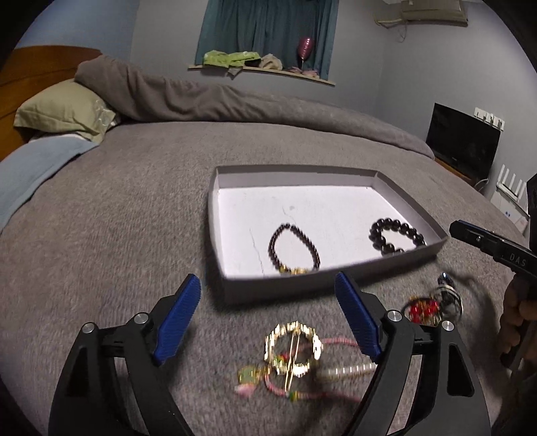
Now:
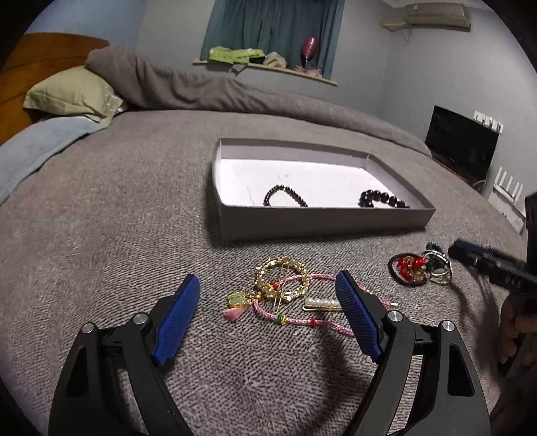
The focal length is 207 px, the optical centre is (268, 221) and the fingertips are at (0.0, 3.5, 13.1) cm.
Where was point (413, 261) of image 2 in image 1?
[426, 307]
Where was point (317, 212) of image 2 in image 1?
[328, 273]
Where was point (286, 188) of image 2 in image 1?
[292, 227]
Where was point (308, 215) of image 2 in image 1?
[318, 277]
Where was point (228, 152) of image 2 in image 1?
[226, 181]
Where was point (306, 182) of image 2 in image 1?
[313, 215]
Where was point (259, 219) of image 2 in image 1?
[265, 286]
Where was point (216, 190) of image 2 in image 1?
[216, 249]
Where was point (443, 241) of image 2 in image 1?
[455, 270]
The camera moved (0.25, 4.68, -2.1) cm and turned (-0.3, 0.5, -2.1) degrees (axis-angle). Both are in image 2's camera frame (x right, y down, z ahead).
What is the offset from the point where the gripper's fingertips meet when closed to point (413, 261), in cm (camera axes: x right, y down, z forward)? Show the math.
Same point in image 1: (426, 307)
Lens distortion: too large to triangulate
Depth ≈ 16.1 cm
Right of the camera ≈ 14.0 cm
Down from the camera ≈ 3.8 cm
From the fingertips = (right, down, depth) - fingertips = (14.0, 3.8, 16.1) - (0.0, 3.5, 13.1) = (14.0, 0.3, 3.0) cm
If I closed now, would that point be between the fingertips? no
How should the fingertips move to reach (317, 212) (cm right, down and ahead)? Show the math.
Same point in image 1: (328, 273)
Lens distortion: small
Corrected for the turn = (328, 273) rotated by (0.3, -0.5, 2.1) degrees = (324, 274)
Shift in y = 274 - 212 = 62 px
Pixels from centre = 274 - 221 = 53 px
Depth = (focal length * move down - pixels from centre * move ahead) / shift = (207 * 4.68 - 53 * (-2.1)) / 62 = (968.76 - (-111.3)) / 62 = 1080.06 / 62 = 17.4 cm
Right of the camera = (x - centre x) * depth / focal length = (317 - 268) * 17.4 / 207 = 4.1 cm
Down from the camera = (y - centre y) * depth / focal length = (212 - 221) * 17.4 / 207 = -0.8 cm
From the fingertips = (right, down, depth) - fingertips = (4.1, -0.8, 17.4) - (0.0, 3.5, 13.1) = (4.1, -4.3, 4.3) cm
If I closed now, would that point be between the fingertips? no
